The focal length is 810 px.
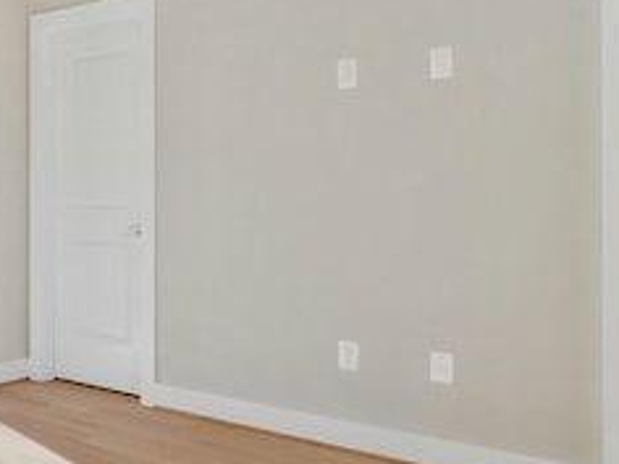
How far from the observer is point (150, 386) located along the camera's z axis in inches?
167

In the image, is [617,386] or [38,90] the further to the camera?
[38,90]

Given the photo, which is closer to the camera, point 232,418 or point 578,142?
point 578,142

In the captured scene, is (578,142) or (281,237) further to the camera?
(281,237)

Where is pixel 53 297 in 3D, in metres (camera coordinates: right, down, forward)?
(-1.53, 0.40, 4.67)

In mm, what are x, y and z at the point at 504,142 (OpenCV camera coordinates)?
(713, -350, 3414)

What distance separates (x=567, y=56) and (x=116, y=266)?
8.07 feet

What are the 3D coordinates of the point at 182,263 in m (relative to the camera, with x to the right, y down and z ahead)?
(-0.67, 0.16, 4.16)

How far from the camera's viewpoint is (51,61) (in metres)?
4.57

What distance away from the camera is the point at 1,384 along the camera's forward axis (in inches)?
176

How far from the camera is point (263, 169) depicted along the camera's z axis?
3.91 metres

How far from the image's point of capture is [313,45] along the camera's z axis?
3.77 meters

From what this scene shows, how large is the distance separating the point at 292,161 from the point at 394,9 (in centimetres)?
79

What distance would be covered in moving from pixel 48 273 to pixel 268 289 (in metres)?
1.52

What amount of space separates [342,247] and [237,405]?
0.97 meters

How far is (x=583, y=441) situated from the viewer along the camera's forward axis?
333cm

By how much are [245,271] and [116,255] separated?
0.89 metres

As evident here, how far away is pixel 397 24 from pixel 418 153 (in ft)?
1.81

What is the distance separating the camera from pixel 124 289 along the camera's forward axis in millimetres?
4433

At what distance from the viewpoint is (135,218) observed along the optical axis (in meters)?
4.38

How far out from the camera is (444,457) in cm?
356
